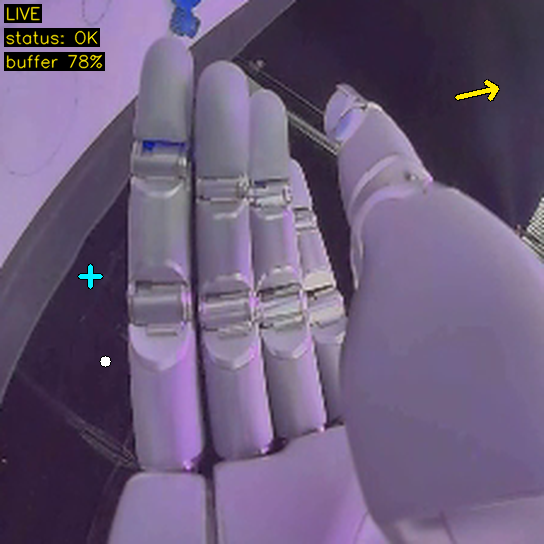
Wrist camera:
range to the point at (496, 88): 0.849 metres
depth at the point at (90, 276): 0.816 metres
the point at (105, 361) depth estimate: 0.776 metres
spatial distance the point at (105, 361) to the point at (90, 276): 0.170 metres
